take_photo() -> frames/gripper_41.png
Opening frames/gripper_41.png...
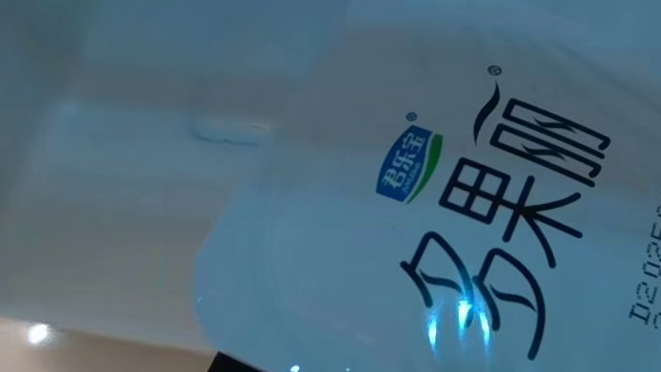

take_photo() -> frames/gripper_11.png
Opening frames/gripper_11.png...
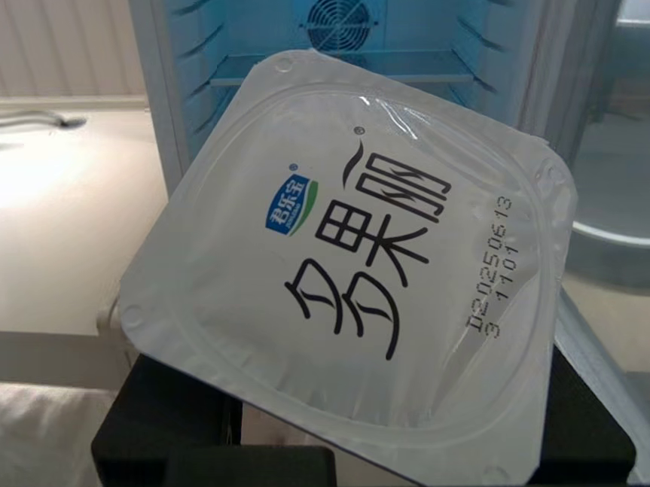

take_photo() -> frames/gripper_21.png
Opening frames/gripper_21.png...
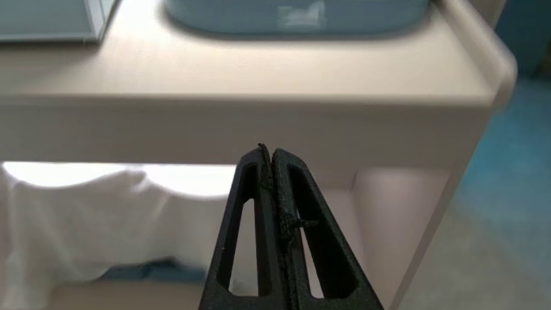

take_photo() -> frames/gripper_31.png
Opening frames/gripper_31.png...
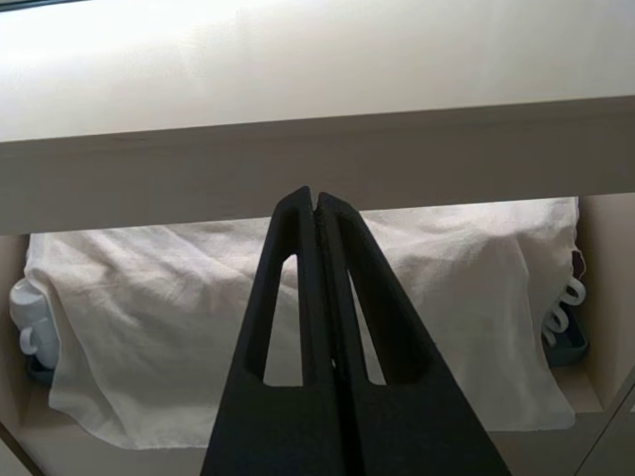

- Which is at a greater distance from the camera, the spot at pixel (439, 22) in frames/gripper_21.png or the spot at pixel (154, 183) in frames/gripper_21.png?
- The spot at pixel (154, 183) in frames/gripper_21.png.
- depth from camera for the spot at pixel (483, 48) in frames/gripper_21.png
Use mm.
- 489 millimeters.
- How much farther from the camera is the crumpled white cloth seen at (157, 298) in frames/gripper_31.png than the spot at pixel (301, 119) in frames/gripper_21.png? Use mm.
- 306 millimeters.
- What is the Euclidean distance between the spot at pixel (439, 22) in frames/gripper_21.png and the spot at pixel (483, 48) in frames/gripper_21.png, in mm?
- 97 millimeters.
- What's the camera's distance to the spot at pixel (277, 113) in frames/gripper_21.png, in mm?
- 452 millimeters.
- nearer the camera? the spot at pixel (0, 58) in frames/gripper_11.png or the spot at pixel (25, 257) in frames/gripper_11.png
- The spot at pixel (25, 257) in frames/gripper_11.png.
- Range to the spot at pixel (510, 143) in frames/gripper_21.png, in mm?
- 1855 millimeters.
